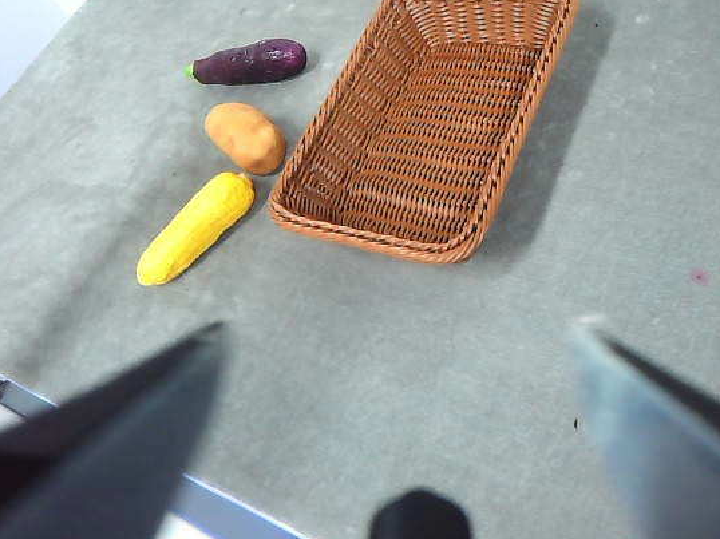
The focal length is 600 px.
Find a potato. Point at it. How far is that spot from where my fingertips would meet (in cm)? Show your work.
Where the fingertips would meet: pixel (412, 335), depth: about 13.4 cm
Potato: pixel (244, 133), depth: about 57.9 cm
Ahead = object depth - fingertip depth = 57.9 - 13.4 = 44.5 cm
Right of the fingertips: about -16.2 cm
Down from the fingertips: about -10.8 cm
Total distance = sqrt(ahead^2 + right^2 + down^2) = sqrt(44.5^2 + (-16.2)^2 + (-10.8)^2) = 48.6 cm
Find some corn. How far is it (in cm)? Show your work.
Pixel: (220, 203)
Opposite edges: (140, 283), (247, 176)
Apparent size = sqrt((247 - 140)^2 + (283 - 176)^2) = 151 px
Physical size: about 13.8 cm
Distance = focal length * physical size / apparent size = 600 * 13.8 / 151 = 54.8 cm
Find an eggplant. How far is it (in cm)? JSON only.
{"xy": [266, 60], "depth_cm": 65.8}
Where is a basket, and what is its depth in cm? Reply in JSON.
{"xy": [398, 170], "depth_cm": 54.6}
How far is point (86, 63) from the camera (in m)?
0.84
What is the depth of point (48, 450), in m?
0.07
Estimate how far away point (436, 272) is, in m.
0.48
